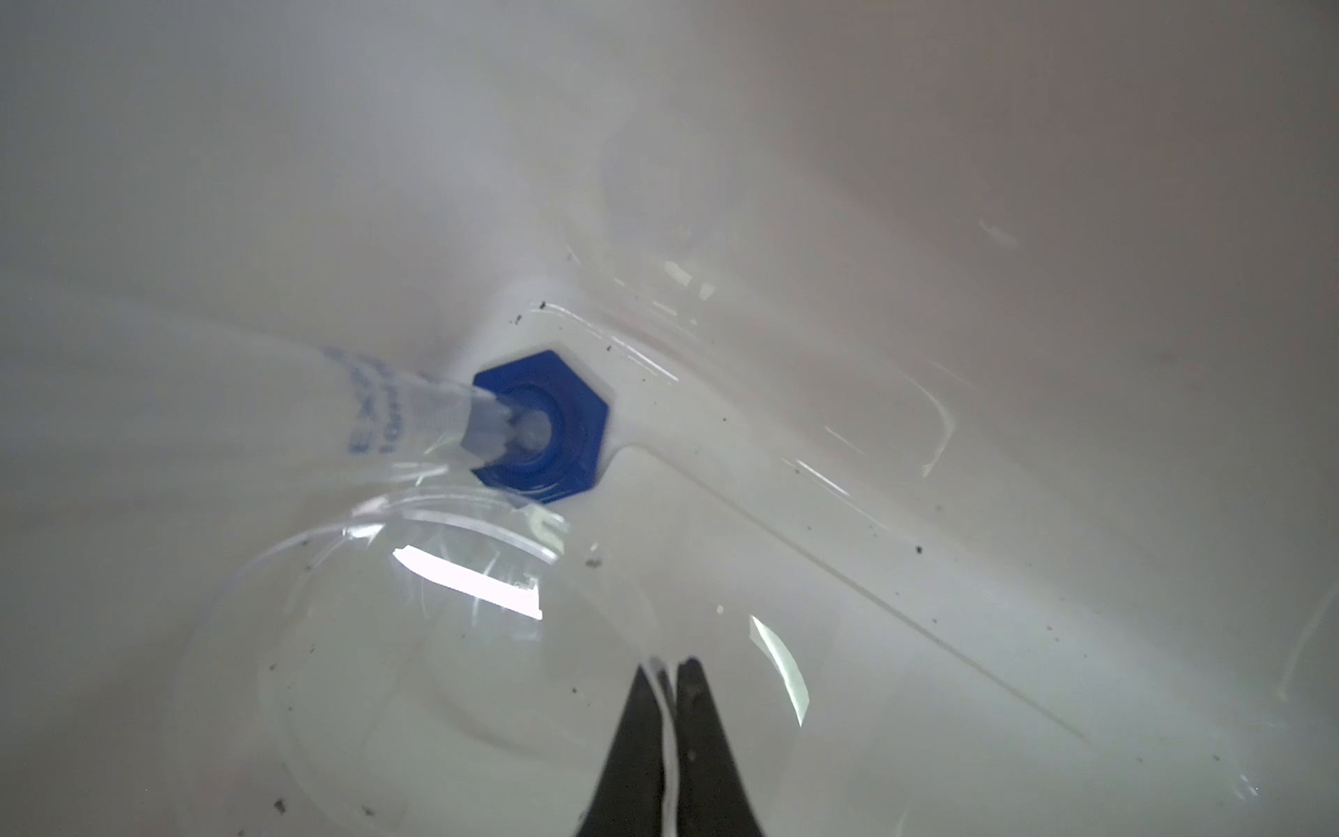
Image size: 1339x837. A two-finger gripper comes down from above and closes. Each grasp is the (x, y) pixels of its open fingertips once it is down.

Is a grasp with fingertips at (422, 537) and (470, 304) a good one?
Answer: Yes

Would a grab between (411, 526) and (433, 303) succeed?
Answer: Yes

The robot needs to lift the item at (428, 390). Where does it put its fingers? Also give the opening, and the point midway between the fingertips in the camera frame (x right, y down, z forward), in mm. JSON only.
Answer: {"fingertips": [[410, 494], [430, 335]], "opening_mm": 41, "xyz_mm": [-68, -1, 129]}

